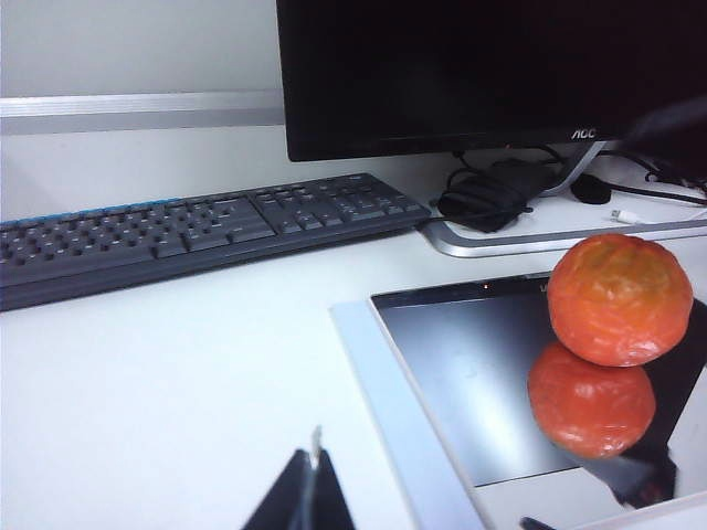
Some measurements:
Q: Identify whether the black keyboard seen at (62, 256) is left or right of the gripper in the image.
A: left
Q: remaining fingertip advance to the black keyboard?
A: 10.5 inches
